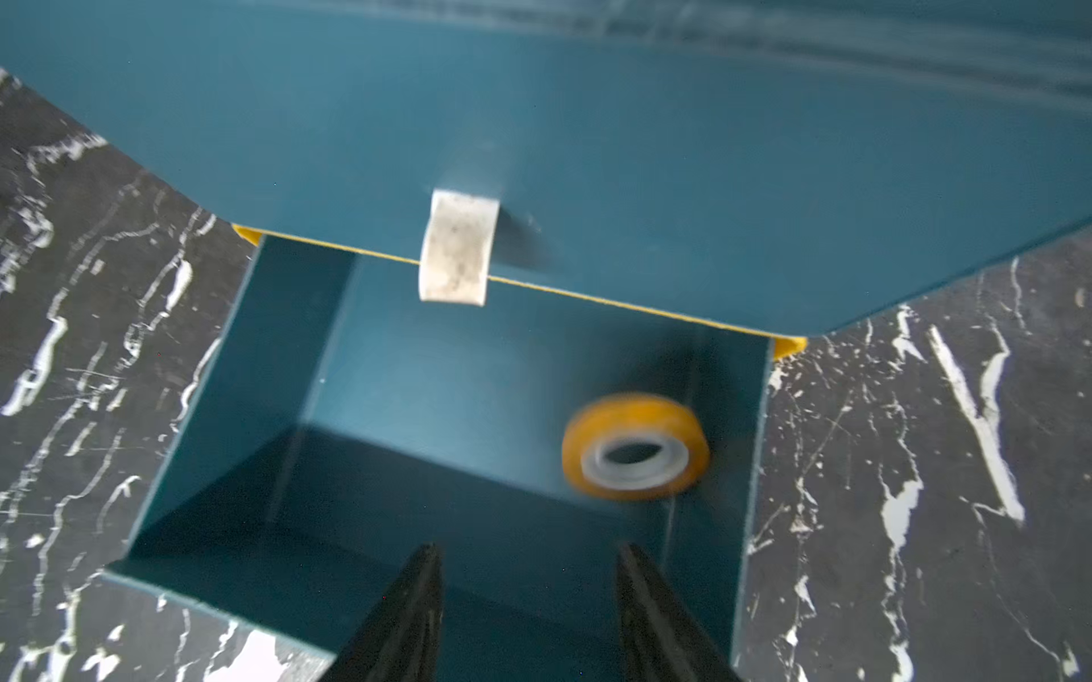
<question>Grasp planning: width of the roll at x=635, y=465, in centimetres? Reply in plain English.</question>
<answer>In reality, the roll at x=635, y=465 is 6 centimetres wide.</answer>
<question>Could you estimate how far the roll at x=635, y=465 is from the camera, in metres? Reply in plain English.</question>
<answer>The camera is separated from the roll at x=635, y=465 by 0.16 metres.</answer>
